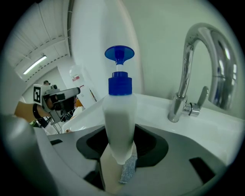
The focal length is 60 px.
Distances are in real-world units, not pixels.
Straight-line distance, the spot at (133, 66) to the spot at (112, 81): 0.324 m.
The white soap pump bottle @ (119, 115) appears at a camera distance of 0.056 m.
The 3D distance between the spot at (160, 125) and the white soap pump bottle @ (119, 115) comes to 0.216 m.
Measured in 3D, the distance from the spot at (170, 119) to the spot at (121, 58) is 0.256 m.
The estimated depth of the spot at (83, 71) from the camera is 1.112 m.
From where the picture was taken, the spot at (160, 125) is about 0.185 m away.
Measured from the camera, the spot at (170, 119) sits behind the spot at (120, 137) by 0.108 m.
